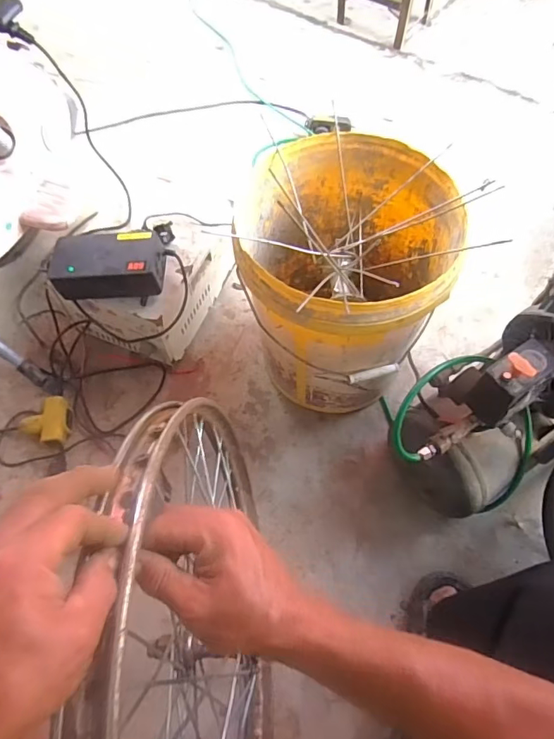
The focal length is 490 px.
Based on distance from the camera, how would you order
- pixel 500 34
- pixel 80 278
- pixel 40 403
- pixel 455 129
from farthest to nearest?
1. pixel 500 34
2. pixel 455 129
3. pixel 40 403
4. pixel 80 278

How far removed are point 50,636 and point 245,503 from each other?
1.597ft

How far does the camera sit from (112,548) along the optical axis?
1.012 ft

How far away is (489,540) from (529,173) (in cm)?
110.6

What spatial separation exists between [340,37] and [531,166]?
987 mm

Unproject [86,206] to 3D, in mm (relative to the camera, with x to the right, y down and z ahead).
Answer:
(-363, -311, 926)

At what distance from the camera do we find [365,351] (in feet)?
2.248

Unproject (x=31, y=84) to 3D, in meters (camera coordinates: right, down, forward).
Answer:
(-0.461, -0.535, 0.911)

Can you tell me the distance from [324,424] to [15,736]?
0.696 m

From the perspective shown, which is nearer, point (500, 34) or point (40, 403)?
point (40, 403)

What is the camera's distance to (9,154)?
0.825 meters

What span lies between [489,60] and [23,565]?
7.346ft

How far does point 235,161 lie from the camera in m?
1.073

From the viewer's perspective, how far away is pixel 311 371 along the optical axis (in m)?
0.755

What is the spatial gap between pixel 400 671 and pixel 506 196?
1.304 metres

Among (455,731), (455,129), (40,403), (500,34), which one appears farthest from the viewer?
(500,34)

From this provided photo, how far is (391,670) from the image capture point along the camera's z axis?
0.950 ft

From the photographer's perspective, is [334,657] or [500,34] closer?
[334,657]

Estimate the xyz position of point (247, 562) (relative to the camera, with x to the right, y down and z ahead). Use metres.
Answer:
(-0.019, 0.127, 0.318)

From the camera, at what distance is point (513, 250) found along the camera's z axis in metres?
1.126

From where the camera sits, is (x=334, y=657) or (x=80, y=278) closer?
(x=334, y=657)

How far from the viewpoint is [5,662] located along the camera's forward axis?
229 millimetres

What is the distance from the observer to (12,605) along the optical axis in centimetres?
24.0
